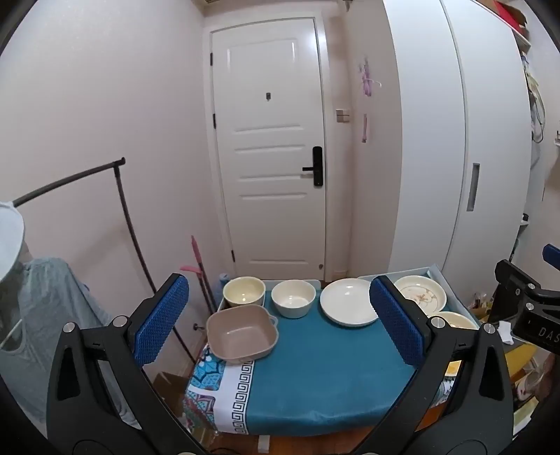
viewer distance to the spot at (195, 389): 14.9 inches
the spot at (293, 237)/the spot at (114, 245) farther from lens: the spot at (293, 237)
closer one (the spot at (431, 188), the spot at (308, 154)): the spot at (431, 188)
Distance (the spot at (260, 183), the spot at (293, 237)): 17.3 inches
